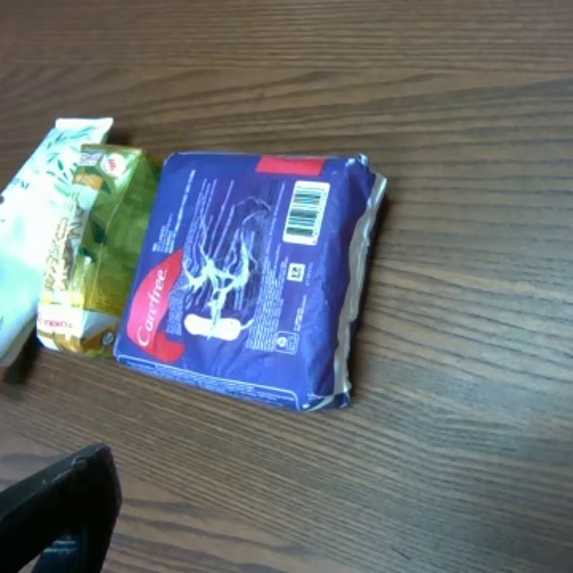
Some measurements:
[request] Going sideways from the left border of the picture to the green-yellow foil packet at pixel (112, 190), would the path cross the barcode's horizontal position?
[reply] No.
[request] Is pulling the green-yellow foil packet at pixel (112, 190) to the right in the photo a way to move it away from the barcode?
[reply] No.
